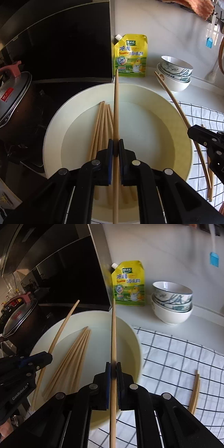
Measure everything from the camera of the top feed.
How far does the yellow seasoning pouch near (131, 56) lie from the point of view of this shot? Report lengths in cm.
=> It's 35.3 centimetres away.
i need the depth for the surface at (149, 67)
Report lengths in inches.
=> Approximately 15.1 inches.
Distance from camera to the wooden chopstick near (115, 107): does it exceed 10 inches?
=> No
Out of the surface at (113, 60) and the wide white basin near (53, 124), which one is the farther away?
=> The surface at (113, 60) is more distant.
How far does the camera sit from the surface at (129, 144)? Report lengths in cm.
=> About 21.6 centimetres from the camera.
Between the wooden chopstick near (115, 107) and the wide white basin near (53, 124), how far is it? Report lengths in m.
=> Estimated: 0.136 metres.
